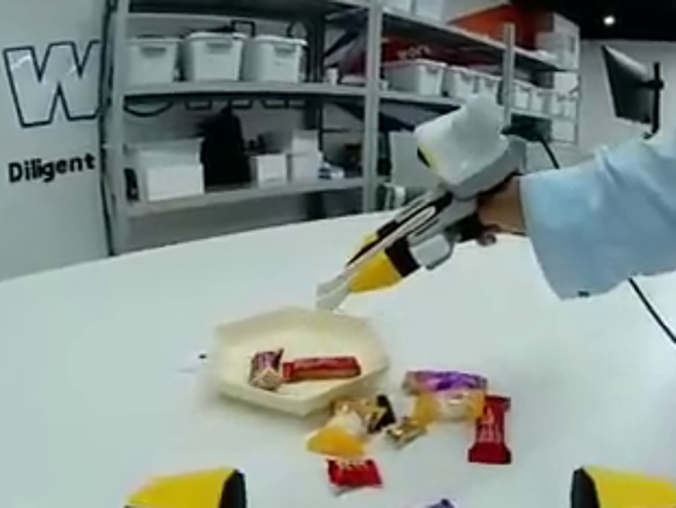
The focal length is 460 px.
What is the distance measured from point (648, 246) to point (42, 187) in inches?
105.61

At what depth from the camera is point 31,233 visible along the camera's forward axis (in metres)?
2.163

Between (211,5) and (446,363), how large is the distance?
8.511 feet

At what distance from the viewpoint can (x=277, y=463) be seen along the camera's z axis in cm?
36.3

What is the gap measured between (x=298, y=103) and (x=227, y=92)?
954 mm

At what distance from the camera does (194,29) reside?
2486 mm

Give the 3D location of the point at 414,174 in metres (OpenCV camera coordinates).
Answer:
(0.466, -0.496, 2.819)

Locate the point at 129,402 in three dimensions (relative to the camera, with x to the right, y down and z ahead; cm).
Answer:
(-22.9, 15.4, 44.3)

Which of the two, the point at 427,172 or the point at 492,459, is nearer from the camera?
the point at 492,459

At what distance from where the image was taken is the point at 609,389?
43.7cm

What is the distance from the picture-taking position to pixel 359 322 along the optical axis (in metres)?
0.570

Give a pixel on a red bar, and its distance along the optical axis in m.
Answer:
(487,428), 0.374 m

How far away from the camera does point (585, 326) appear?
0.600 m

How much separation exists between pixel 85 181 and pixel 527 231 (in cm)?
254.0

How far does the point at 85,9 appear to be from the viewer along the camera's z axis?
2.079m

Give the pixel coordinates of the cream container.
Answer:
[301,385]

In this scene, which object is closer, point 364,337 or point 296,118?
point 364,337

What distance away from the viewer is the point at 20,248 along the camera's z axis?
213.5cm

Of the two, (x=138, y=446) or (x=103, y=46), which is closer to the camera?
(x=138, y=446)

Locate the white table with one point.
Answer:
(9, 470)
